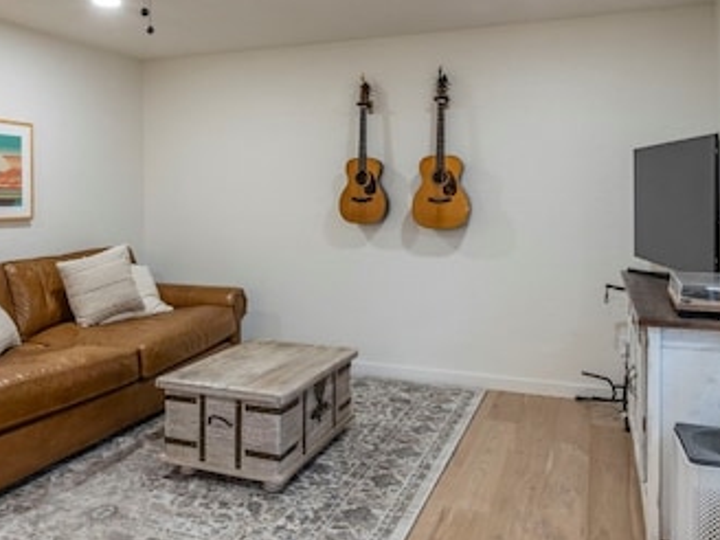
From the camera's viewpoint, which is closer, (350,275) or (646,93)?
(646,93)

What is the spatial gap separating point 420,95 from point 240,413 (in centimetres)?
236

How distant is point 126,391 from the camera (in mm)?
3183

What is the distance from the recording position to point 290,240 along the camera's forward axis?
4.48 m

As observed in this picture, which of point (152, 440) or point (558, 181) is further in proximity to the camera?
point (558, 181)

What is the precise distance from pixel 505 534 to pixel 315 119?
285 centimetres

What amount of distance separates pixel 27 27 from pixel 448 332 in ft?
10.8

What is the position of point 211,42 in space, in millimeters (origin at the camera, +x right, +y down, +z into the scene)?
(-1025, -1571, 4174)

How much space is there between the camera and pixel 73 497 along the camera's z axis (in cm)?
262

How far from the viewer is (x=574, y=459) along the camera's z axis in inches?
122

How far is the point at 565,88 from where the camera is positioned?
12.3 ft

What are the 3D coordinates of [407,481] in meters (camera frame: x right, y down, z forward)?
(0.19, 0.89, 2.82)

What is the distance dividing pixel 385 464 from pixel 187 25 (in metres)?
2.76

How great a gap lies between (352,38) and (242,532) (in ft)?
9.92

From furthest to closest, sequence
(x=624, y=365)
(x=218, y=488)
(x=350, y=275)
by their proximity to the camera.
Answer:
(x=350, y=275), (x=624, y=365), (x=218, y=488)

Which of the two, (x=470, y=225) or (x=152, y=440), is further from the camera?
(x=470, y=225)

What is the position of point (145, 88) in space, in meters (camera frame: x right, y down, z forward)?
(-1.68, -1.43, 4.77)

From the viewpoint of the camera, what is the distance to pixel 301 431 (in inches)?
112

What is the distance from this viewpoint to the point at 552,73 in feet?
12.3

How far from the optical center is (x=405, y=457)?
3.06 metres

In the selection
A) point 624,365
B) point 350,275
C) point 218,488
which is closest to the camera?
point 218,488

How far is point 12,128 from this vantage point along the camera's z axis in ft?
12.1

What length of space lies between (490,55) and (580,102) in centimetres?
61
